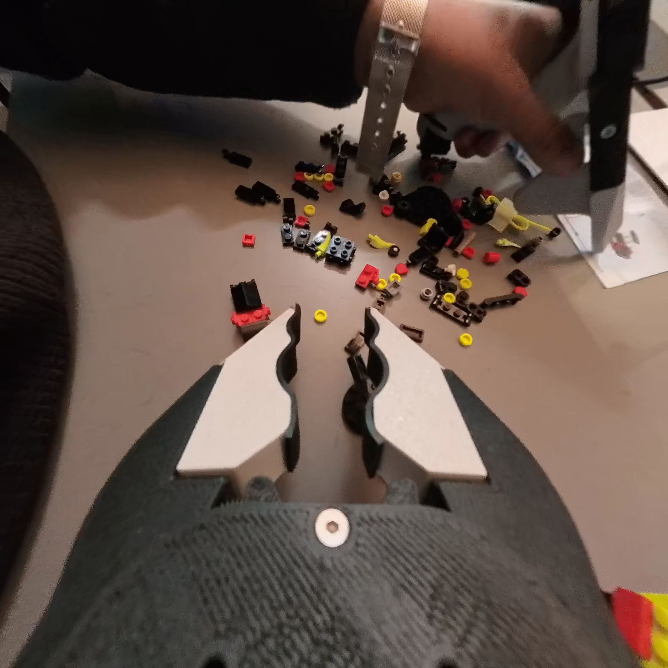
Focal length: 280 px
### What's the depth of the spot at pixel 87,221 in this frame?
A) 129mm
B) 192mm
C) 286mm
B) 192mm

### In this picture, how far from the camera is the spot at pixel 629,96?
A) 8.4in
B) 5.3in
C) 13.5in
B) 5.3in

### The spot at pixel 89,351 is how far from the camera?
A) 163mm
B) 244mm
A) 163mm

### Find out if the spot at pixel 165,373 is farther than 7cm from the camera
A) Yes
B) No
A) Yes

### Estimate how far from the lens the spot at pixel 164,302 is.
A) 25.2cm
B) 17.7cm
B) 17.7cm

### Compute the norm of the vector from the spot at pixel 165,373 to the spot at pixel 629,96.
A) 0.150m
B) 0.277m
B) 0.277m

